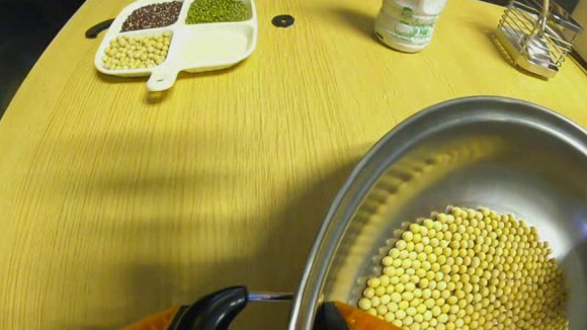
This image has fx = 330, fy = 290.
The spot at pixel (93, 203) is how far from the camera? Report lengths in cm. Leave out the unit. 19.6
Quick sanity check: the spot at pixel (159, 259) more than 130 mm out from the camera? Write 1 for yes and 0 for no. 1
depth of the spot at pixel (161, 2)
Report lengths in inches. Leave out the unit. 13.0
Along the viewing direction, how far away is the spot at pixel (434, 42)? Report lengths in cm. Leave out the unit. 35.2
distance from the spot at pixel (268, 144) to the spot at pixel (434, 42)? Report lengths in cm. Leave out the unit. 27.5
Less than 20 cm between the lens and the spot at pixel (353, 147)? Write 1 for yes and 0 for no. 0
